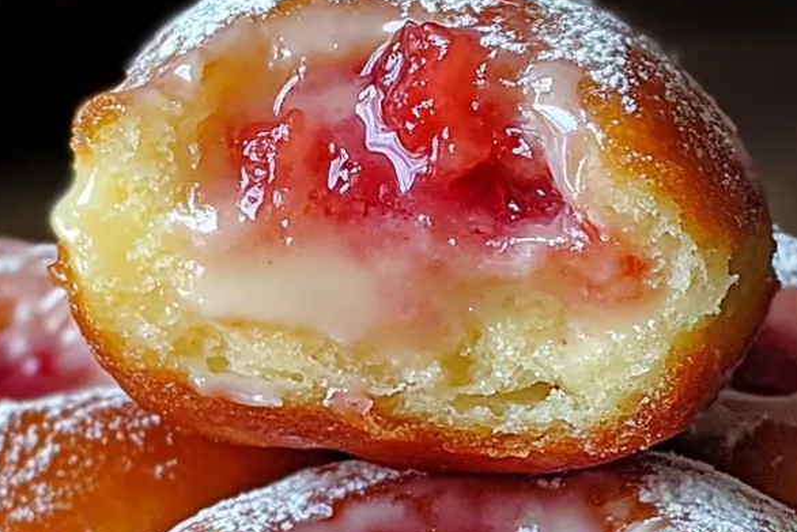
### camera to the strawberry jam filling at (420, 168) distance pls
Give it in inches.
12.6 in

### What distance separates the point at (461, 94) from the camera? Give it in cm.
31.7 cm

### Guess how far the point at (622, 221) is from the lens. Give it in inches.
12.3 in

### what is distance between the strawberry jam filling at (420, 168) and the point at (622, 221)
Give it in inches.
0.9 in

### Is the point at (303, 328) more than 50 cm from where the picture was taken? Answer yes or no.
no

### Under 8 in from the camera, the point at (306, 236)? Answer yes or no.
no

